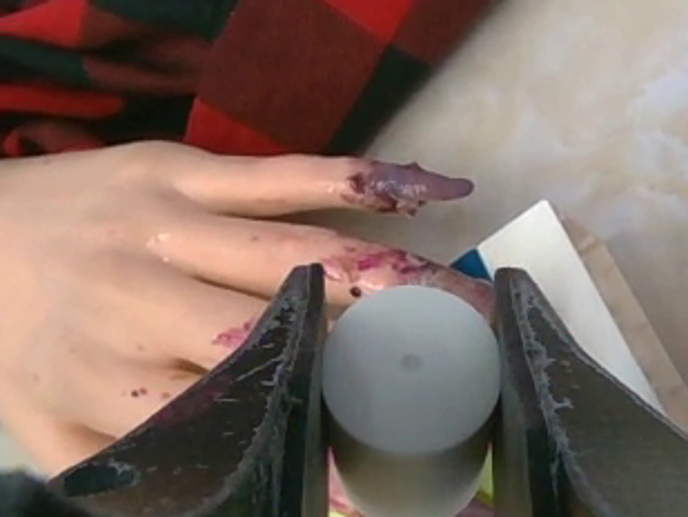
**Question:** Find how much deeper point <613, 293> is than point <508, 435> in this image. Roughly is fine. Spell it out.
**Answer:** nine centimetres

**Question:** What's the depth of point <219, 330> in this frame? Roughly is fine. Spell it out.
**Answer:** twenty centimetres

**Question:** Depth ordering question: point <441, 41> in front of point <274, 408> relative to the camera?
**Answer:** no

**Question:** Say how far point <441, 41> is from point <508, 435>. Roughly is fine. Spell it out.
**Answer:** sixteen centimetres

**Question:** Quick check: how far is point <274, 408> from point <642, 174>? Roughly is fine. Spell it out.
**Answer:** sixteen centimetres

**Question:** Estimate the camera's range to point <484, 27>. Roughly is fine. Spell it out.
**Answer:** twenty-seven centimetres

